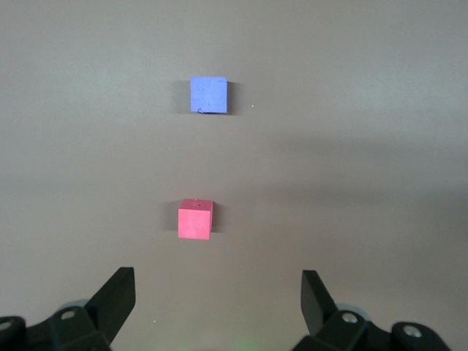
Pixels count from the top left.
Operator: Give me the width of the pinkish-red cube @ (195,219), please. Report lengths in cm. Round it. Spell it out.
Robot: six centimetres
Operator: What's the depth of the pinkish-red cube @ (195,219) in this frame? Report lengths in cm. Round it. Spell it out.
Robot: fifty-four centimetres
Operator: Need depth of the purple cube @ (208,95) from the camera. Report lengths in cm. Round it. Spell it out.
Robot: forty-nine centimetres
